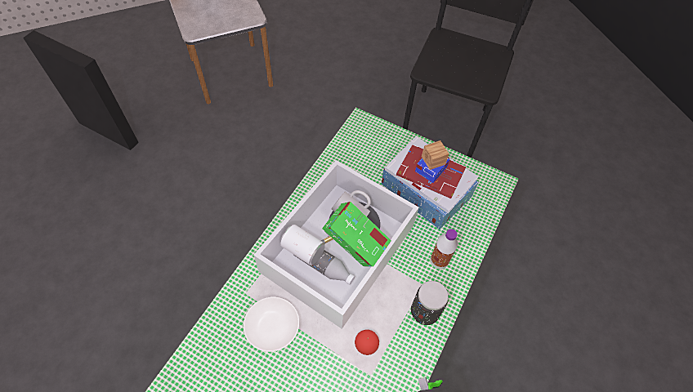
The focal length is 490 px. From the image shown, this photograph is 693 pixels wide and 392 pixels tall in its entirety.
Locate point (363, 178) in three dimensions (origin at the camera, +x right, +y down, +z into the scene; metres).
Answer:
(0.051, -0.054, 1.500)

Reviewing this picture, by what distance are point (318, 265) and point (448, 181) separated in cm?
47.4

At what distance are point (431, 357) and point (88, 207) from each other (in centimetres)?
192.9

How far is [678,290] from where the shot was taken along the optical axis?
2.31m

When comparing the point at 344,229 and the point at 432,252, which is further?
the point at 432,252

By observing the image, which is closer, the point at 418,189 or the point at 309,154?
the point at 418,189

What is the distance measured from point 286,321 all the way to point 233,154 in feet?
4.83

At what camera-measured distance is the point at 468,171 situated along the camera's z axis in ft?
5.06

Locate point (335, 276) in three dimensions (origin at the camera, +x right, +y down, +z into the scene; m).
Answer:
(-0.032, 0.232, 1.404)

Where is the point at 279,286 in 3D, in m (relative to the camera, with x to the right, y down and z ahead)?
(-0.195, 0.264, 1.428)

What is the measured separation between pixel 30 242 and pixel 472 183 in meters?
2.09

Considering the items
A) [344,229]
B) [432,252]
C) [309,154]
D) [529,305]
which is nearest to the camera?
[344,229]

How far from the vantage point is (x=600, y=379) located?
2.08 m

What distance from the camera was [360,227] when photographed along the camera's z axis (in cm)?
133.7

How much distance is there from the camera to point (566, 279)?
2322 mm

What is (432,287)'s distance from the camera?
1.30 m

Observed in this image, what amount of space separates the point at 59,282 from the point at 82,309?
0.19m

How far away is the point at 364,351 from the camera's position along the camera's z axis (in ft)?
4.25

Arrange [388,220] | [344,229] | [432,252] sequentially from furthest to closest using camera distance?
[388,220], [432,252], [344,229]

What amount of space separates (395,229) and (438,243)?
0.628ft

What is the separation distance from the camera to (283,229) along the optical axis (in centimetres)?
141.5

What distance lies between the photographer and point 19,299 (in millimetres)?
2190
